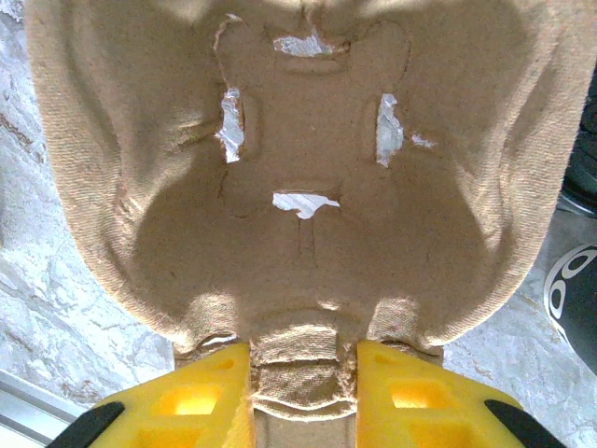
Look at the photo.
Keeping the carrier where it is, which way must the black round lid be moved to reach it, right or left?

left

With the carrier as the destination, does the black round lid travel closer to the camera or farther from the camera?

closer

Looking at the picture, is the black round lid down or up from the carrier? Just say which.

down

